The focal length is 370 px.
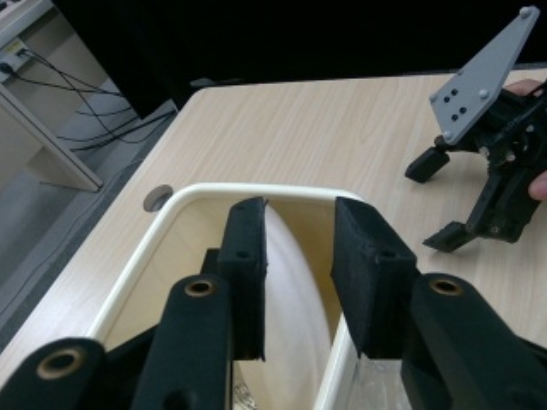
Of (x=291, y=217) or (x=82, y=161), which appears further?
(x=82, y=161)

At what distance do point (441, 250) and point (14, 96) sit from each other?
5.413 ft

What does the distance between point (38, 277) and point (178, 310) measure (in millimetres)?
1774

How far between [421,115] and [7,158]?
1.58 m

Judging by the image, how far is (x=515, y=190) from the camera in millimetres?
261

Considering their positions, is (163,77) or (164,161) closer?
(164,161)

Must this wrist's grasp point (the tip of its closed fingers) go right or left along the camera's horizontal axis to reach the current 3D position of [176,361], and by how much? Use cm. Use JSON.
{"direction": "left", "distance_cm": 2.3}

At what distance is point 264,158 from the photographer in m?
0.50

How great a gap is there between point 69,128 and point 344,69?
1839 mm

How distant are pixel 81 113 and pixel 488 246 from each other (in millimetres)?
2369

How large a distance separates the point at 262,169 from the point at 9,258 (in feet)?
5.61

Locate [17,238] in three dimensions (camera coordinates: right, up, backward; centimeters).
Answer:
(-122.0, -15.9, -175.2)

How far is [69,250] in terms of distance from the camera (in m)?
1.56

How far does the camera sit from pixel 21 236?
175.1cm

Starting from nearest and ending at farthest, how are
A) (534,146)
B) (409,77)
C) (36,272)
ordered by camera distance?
1. (534,146)
2. (409,77)
3. (36,272)

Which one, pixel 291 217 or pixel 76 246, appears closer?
pixel 291 217

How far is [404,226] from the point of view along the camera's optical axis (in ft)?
1.20

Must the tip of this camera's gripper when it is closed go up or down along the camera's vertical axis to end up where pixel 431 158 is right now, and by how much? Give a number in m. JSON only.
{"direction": "up", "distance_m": 0.053}

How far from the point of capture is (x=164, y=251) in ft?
0.90

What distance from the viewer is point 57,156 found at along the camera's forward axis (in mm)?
1591

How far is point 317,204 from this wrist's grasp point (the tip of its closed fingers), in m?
0.12

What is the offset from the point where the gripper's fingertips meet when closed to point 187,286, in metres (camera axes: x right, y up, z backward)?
(-0.025, -0.008, 0.044)

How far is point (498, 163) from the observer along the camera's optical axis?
0.28 metres

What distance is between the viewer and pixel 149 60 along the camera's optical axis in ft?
4.88

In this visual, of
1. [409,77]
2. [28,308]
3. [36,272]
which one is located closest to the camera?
[409,77]

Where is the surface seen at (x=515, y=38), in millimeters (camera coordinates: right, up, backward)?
(153, 105, -233)

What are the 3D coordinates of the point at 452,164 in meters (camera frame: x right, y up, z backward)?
(0.188, 0.042, -0.390)
